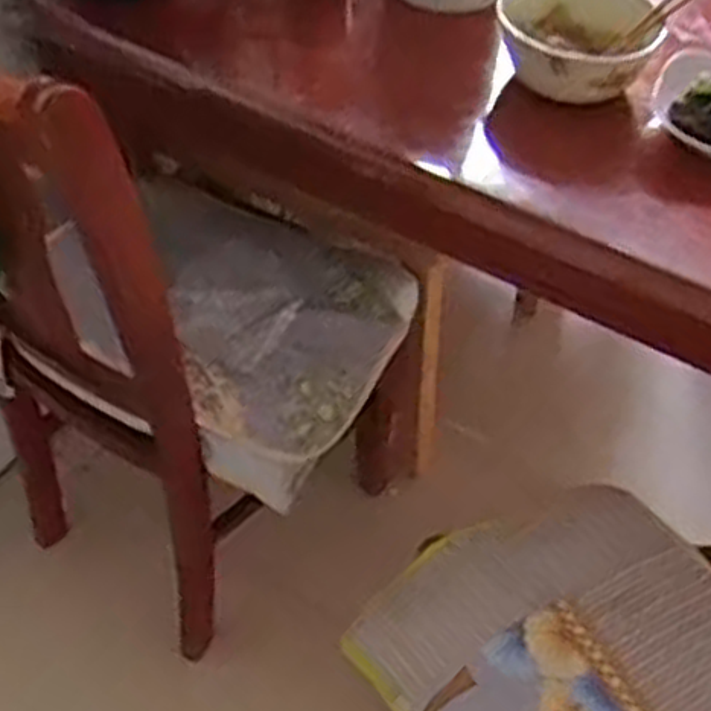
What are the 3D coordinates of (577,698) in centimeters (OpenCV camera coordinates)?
(20.6, 31.7, 96.7)

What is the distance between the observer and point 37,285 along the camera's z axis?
1106 mm

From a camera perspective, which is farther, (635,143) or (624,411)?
(624,411)

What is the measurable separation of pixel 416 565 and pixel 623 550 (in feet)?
0.726

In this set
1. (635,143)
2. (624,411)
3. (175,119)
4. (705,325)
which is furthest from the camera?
(624,411)

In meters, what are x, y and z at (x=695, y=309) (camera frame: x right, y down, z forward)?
(0.320, -0.043, 1.012)

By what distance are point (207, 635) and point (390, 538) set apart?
0.927 ft

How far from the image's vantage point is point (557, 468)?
213.2 centimetres

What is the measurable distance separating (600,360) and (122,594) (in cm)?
86.5

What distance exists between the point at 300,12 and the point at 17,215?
2.083 ft

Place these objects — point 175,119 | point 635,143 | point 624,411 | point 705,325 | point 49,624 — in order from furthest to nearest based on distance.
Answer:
point 624,411 → point 49,624 → point 175,119 → point 635,143 → point 705,325

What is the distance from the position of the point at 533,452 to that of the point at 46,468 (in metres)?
1.011

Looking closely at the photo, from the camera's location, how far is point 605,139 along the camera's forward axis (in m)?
1.194

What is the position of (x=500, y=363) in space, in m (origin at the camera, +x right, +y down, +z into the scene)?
(0.272, 0.015, 2.018)

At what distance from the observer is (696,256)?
3.346 feet

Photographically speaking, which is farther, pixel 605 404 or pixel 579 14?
pixel 605 404

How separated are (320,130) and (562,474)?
1165 mm

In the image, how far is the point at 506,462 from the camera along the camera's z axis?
2207 millimetres

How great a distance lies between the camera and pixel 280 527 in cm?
144.9

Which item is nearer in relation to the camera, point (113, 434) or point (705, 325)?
point (705, 325)

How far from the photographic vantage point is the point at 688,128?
3.658ft

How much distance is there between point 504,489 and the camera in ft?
5.098

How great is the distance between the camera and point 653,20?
115.6 centimetres
